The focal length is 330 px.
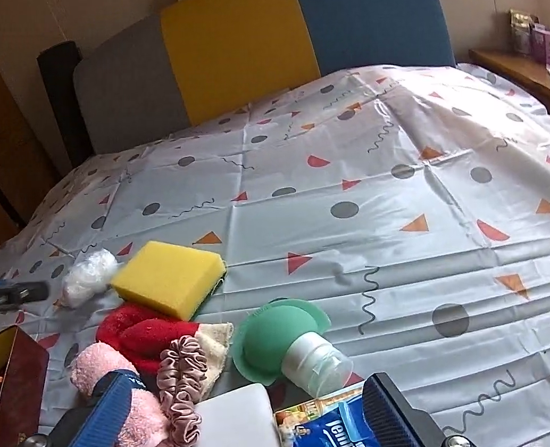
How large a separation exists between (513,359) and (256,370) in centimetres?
19.2

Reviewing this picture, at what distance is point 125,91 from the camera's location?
0.873 meters

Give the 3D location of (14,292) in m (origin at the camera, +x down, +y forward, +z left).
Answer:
(0.043, 0.185, 0.195)

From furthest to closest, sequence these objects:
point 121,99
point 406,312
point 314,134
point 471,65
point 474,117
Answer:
point 121,99 → point 471,65 → point 314,134 → point 474,117 → point 406,312

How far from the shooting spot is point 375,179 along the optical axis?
0.383 metres

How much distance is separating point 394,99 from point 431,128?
0.093 meters

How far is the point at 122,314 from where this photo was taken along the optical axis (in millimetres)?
270

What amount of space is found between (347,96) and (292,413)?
54.4 cm

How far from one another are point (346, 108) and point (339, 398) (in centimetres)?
47.1

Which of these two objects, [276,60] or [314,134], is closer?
[314,134]

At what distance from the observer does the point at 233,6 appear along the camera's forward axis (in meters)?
0.733

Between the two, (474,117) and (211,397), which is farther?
(474,117)

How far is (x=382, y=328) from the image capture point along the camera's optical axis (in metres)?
0.228

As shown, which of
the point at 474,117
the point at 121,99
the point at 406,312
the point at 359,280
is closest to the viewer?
the point at 406,312

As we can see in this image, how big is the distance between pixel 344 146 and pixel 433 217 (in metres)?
0.192

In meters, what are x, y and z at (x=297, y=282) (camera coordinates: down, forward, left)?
(0.051, 0.285, -0.020)

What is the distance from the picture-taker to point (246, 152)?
554mm

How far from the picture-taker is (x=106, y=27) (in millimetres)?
961

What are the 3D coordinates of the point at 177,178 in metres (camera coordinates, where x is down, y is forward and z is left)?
(-0.080, 0.535, 0.162)

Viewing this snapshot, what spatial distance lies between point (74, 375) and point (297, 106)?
0.623m

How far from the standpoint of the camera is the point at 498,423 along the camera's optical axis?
0.474 feet

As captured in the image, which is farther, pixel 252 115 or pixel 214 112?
pixel 214 112

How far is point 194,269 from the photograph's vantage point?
11.31 inches
